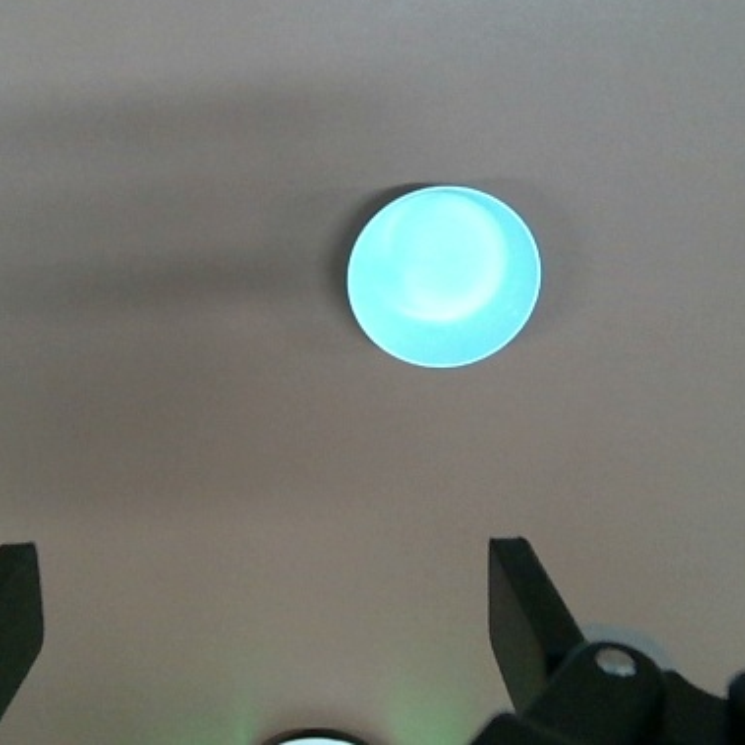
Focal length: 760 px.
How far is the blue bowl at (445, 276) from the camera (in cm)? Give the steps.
Real size ≈ 12.4 cm
Edges: (346, 277), (541, 277)
Apparent size = 541 - 346 = 195 px
Distance from the camera = focal length · real size / apparent size = 760 · 12.4 / 195 = 48.3 cm
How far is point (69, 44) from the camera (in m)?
0.481
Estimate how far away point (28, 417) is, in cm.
57.2
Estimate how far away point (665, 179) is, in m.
0.494
